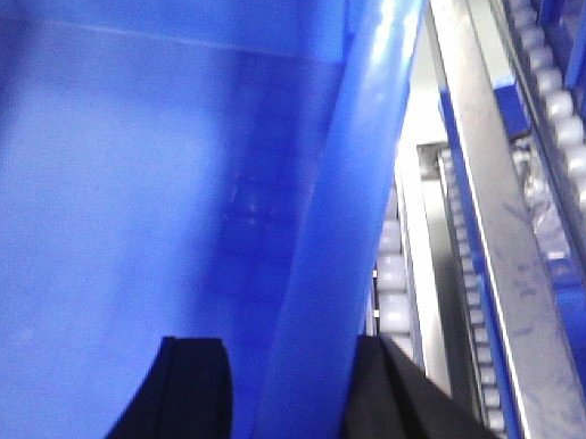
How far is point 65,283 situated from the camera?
0.914 ft

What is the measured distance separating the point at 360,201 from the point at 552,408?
0.268 m

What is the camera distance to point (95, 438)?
0.248m

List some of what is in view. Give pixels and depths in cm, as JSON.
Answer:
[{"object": "roller track", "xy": [579, 159], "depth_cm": 47.8}]

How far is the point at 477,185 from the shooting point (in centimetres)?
45.1

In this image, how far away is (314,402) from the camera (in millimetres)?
97

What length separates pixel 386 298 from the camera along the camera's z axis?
0.475 meters

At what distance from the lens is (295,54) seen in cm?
34.0

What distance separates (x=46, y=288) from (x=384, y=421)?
0.234 meters

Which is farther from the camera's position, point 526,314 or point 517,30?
point 517,30

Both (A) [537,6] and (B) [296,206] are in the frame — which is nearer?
(B) [296,206]

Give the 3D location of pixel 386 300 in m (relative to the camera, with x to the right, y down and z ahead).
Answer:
(0.078, 0.068, 0.474)

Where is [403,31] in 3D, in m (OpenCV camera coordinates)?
(0.030, -0.051, 0.154)

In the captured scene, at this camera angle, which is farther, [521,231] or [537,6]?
[537,6]

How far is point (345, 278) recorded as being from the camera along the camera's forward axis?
11.2 cm

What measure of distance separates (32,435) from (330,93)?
236 millimetres

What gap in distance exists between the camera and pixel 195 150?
308mm

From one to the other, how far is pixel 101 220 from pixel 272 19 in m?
0.150
